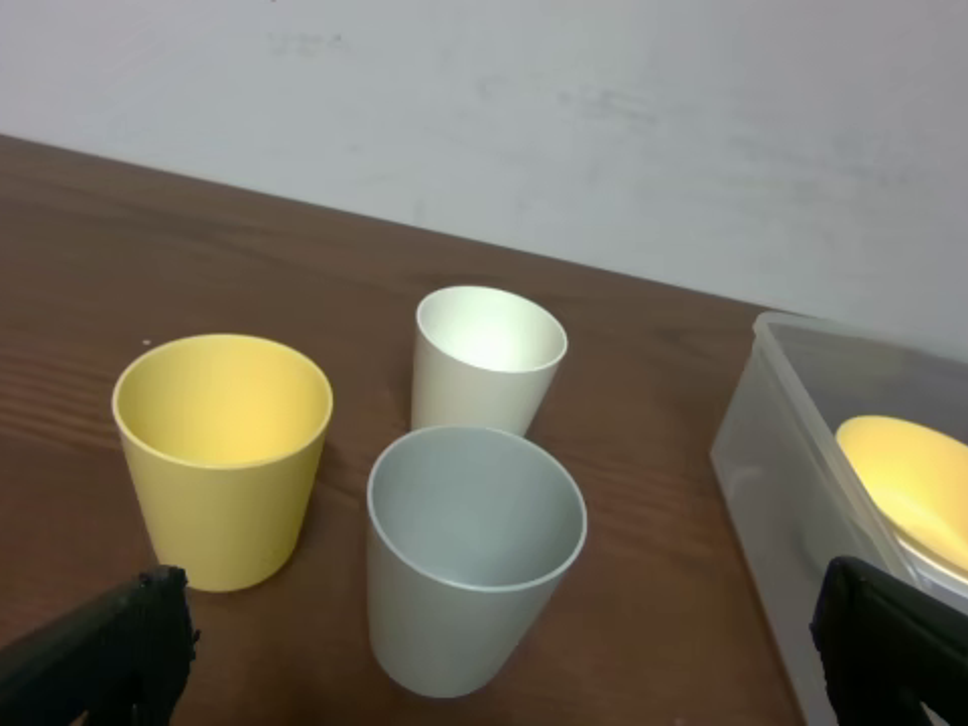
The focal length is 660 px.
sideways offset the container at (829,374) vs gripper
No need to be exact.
20 cm to the right.
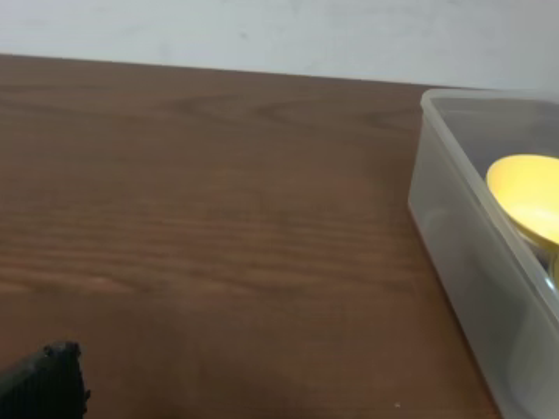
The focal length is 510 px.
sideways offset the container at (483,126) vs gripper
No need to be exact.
13 cm to the right.
